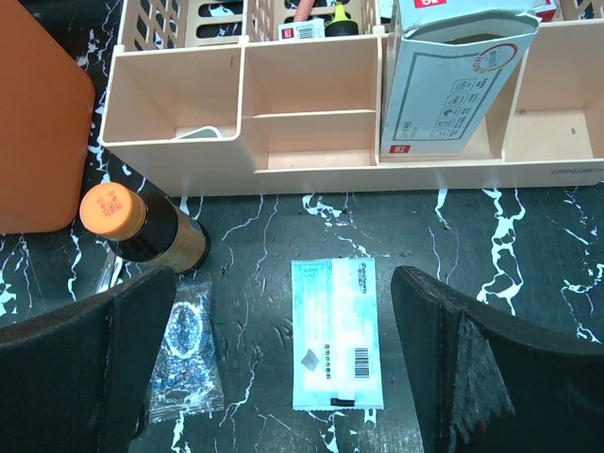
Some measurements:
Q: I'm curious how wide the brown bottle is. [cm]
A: 4.3
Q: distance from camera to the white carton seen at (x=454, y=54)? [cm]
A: 15.5
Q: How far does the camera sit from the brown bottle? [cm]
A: 20.7
